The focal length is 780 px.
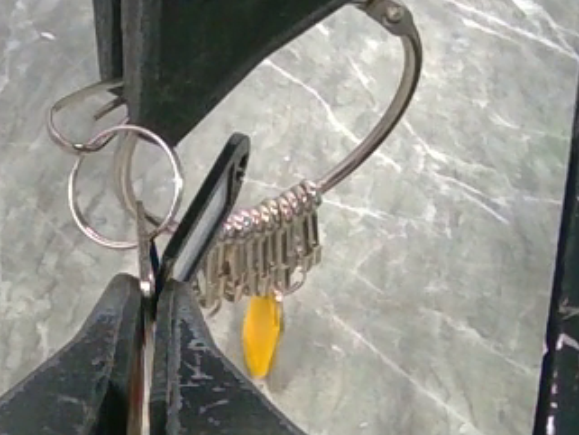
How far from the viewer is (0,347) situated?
0.969 feet

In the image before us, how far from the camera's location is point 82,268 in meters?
0.324

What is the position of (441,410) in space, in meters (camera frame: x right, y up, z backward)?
(0.057, -0.074, -0.310)

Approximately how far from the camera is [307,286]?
33.5cm

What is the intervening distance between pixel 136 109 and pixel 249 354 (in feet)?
0.547

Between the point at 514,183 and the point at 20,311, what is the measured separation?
0.786ft

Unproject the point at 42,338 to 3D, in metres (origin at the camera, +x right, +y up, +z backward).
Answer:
(-0.098, -0.048, -0.301)

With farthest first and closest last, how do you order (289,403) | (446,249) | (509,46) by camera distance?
(509,46) > (446,249) > (289,403)

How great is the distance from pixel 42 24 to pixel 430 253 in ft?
0.793

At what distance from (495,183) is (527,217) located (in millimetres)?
23

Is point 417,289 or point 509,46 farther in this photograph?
point 509,46

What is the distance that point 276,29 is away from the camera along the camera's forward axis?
14.9 cm

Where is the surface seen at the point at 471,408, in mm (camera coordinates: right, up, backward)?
(69, -74, -313)

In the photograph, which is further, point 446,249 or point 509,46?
point 509,46

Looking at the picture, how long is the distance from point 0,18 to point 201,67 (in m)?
0.314

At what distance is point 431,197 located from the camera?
37.8 cm

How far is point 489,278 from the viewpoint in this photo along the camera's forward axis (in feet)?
1.160

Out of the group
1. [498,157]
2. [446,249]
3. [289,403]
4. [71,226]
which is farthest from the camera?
[498,157]

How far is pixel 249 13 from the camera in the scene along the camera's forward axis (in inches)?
5.75

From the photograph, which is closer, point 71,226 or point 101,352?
point 101,352

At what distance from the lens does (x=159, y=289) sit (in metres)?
0.134

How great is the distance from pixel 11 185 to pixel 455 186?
0.209 metres

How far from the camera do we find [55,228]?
334mm
